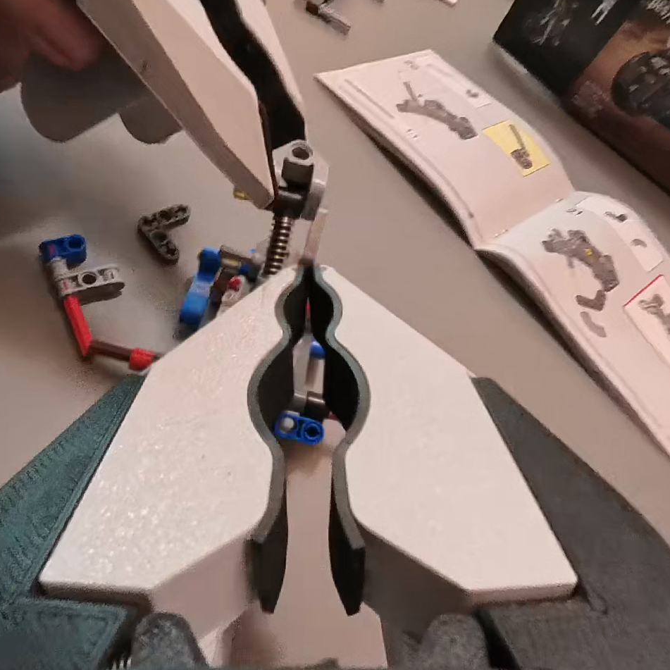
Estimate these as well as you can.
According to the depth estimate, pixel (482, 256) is 28.8 cm from the camera.
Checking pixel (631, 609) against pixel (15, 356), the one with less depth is pixel (631, 609).
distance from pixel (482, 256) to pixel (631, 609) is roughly 23.8 cm
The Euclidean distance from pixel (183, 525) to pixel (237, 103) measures 10.2 cm.
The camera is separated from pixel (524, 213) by 31.5 cm.
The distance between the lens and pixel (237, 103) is 13.3 cm.
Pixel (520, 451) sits 8.3 cm from the camera.
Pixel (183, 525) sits 7.0 cm from the camera.
